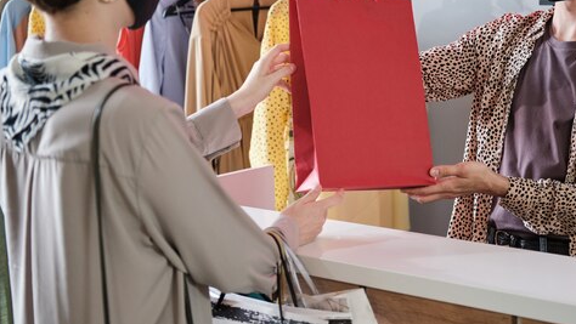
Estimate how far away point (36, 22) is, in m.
3.186
